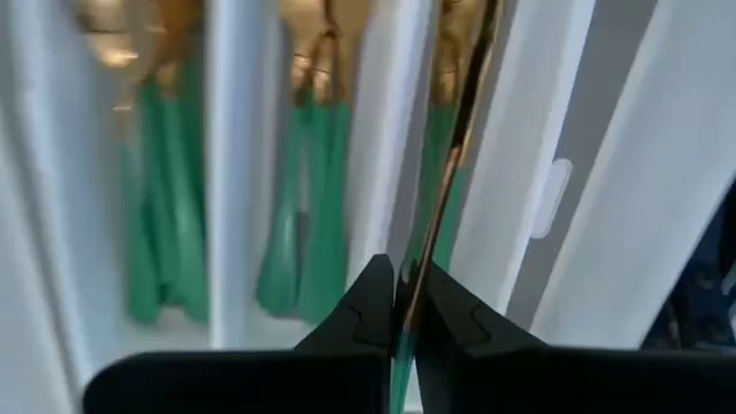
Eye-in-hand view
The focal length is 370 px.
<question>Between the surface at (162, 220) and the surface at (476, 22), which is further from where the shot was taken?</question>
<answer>The surface at (162, 220)</answer>
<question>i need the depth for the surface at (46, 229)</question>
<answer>About 137 mm</answer>
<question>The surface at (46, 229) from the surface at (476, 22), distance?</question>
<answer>About 174 mm</answer>
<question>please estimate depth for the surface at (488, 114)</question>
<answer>About 154 mm</answer>
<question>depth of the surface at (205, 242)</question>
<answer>About 162 mm</answer>
